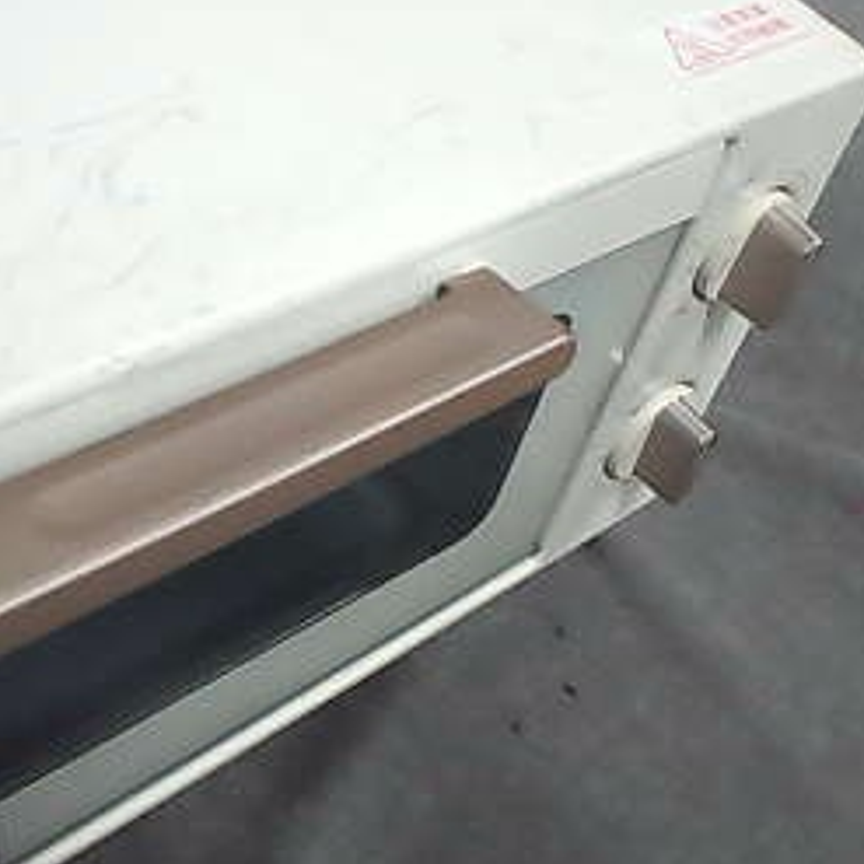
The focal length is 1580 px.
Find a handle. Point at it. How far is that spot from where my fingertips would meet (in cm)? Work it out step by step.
Where the fingertips would meet: at (591, 841), depth ≈ 12.3 cm
Handle: at (222, 463), depth ≈ 27.0 cm
Forward = object depth - fingertip depth = 27.0 - 12.3 = 14.7 cm
Right of the fingertips ≈ -6.2 cm
Down from the fingertips ≈ -2.9 cm
Straight-line distance = sqrt(forward^2 + right^2 + down^2) = sqrt(14.7^2 + (-6.2)^2 + (-2.9)^2) = 16.2 cm
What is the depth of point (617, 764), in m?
0.495
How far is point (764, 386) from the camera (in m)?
0.647
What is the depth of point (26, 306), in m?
0.262
